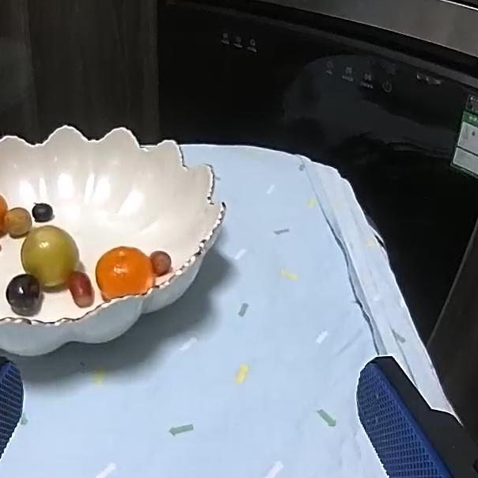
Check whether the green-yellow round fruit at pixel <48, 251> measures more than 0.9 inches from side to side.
Yes.
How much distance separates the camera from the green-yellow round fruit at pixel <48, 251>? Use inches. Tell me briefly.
Estimated at 14.4 inches.
